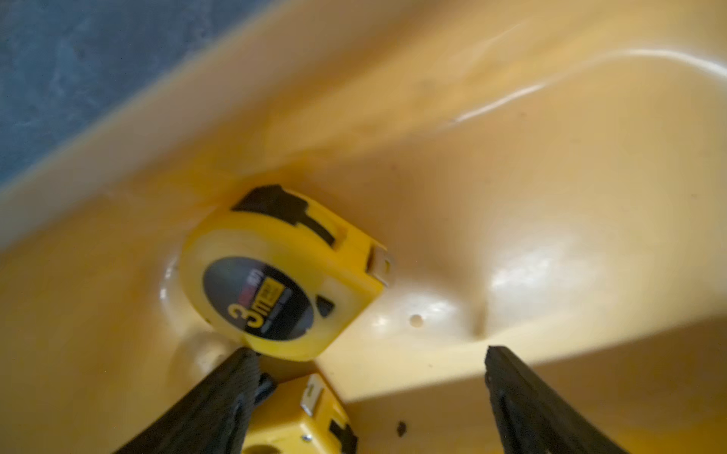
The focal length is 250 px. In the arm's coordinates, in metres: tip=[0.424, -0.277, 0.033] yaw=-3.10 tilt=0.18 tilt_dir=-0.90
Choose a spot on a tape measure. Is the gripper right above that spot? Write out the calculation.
Tape measure: pixel (284, 271)
Where the gripper would land: (368, 333)
Error right in the image ≈ -0.022 m
Error up in the image ≈ 0.041 m
Image right, in the arm's axes = (cos(yaw), sin(yaw)) = (cos(-3.10), sin(-3.10)) = (-0.999, -0.042)
Image up, in the arm's axes = (-sin(yaw), cos(yaw)) = (0.042, -0.999)
Move = error right × image right + error up × image up = -0.022 × (-0.999, -0.042) + 0.041 × (0.042, -0.999) = (0.024, -0.040) m
Goal = tip + move = (0.424, -0.277) + (0.024, -0.040) = (0.448, -0.317) m
Length of the move = √(0.024² + (-0.040)²) = 0.047 m
Lined up (within 0.02 m)? 0.047 ≥ 0.02, so no
